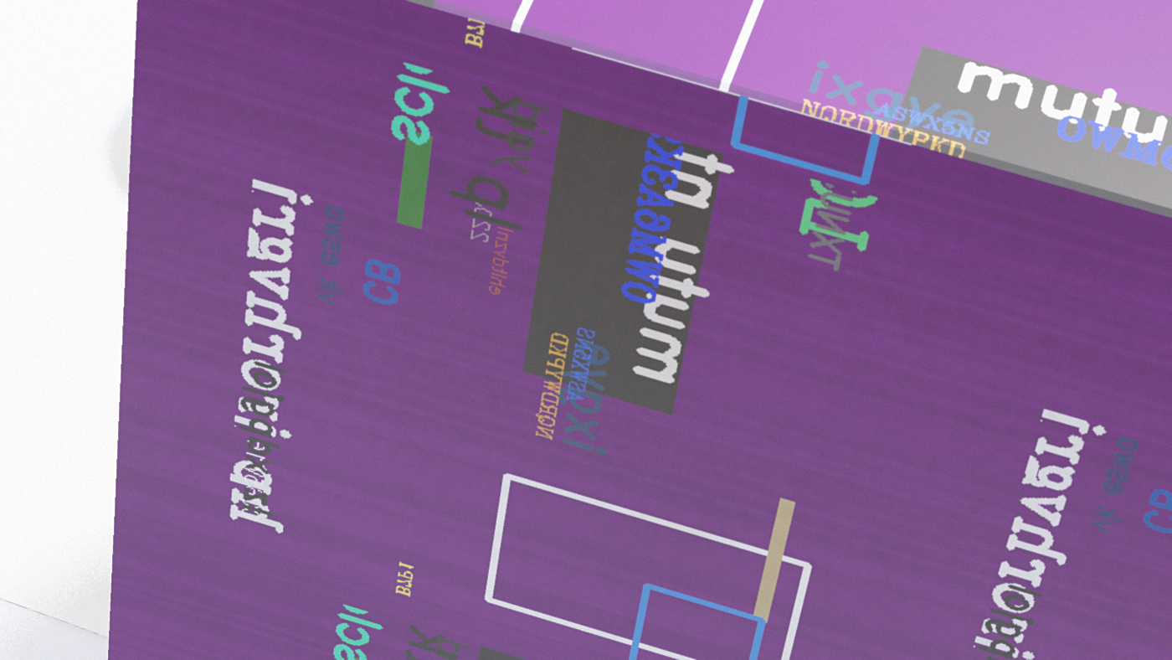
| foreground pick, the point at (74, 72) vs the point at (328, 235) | the point at (328, 235) |
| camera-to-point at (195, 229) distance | 56.7 centimeters |
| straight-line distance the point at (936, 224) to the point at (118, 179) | 43.4 centimeters |
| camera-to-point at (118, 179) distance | 92.9 centimeters |
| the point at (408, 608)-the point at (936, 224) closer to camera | the point at (936, 224) |
